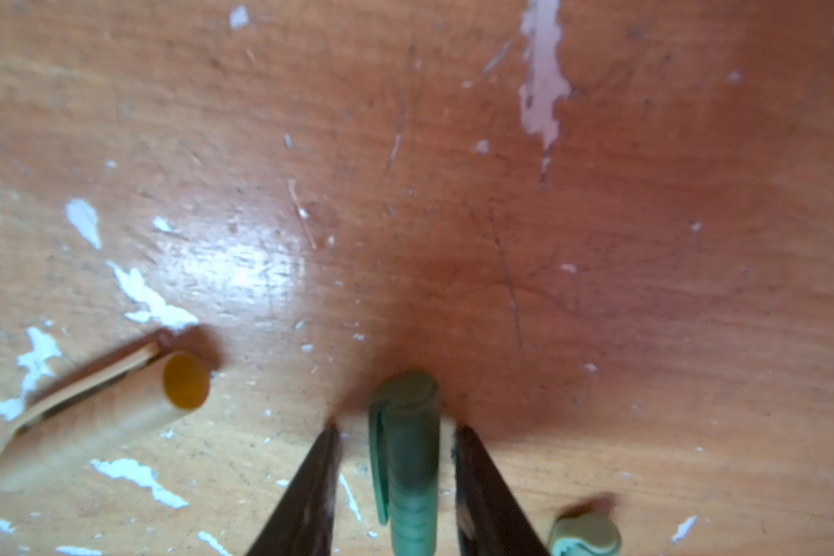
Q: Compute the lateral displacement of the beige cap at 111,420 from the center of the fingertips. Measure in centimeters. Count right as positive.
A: -6.1
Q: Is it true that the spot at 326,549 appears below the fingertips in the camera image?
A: Yes.
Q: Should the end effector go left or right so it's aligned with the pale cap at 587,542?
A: right
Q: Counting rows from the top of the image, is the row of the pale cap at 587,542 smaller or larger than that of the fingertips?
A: Larger.
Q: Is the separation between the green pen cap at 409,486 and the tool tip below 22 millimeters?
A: Yes.
